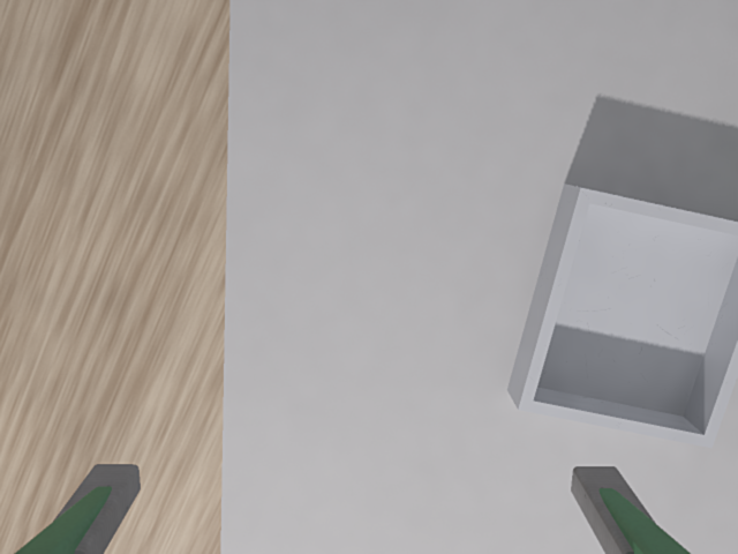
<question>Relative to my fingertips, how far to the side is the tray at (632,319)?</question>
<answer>130 mm to the right</answer>
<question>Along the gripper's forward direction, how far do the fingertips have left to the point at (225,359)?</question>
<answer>approx. 158 mm</answer>
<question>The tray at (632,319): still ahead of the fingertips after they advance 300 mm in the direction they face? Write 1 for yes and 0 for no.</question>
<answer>0</answer>
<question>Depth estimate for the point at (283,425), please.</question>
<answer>approx. 319 mm</answer>
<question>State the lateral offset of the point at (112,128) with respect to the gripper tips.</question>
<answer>110 mm to the left</answer>
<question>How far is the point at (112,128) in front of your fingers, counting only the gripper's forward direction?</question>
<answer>approx. 164 mm</answer>
